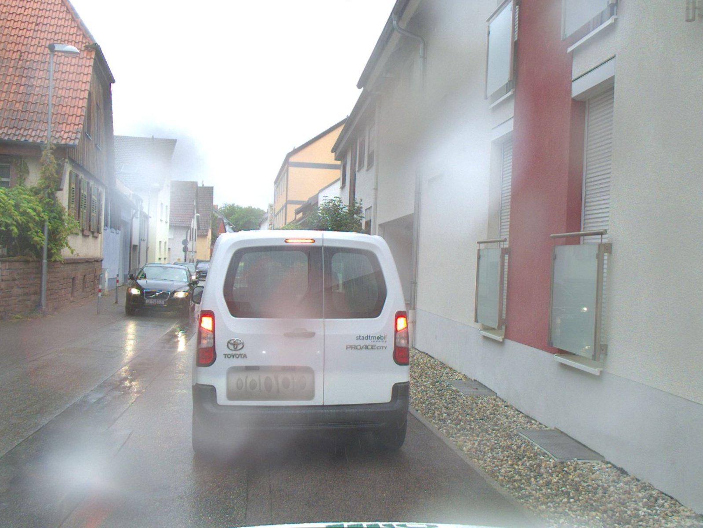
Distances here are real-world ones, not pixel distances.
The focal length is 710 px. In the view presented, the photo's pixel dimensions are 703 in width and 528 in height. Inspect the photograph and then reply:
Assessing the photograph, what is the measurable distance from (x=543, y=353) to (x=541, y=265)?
91cm

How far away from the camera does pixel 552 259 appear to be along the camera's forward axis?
7.40 m

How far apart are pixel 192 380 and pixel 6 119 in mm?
16298

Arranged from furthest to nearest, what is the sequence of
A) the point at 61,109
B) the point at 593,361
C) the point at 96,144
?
the point at 96,144
the point at 61,109
the point at 593,361

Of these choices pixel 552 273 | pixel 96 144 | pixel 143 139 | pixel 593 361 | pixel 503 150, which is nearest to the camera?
pixel 593 361

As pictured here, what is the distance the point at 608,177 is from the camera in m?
6.53

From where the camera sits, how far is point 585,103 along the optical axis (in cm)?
689

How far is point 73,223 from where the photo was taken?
1812cm

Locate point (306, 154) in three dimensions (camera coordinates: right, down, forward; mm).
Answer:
(-3436, -7970, 54245)

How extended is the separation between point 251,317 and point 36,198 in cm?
1366

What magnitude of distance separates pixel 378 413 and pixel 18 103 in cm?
1739

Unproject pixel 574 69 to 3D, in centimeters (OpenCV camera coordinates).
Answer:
(219, -182, 698)

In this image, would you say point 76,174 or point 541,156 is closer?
point 541,156

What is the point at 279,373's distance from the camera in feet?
17.8

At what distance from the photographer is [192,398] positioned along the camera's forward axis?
5.31 m

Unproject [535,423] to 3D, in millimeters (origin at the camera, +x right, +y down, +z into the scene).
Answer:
(1878, 1544, 7253)

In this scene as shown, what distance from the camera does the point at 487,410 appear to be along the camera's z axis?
7.91 m

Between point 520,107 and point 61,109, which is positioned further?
point 61,109

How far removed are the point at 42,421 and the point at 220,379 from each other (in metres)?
2.64

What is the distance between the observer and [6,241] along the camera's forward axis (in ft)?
54.2

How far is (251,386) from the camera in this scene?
5366 mm

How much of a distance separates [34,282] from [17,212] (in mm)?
1906

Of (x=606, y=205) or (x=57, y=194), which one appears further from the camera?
(x=57, y=194)
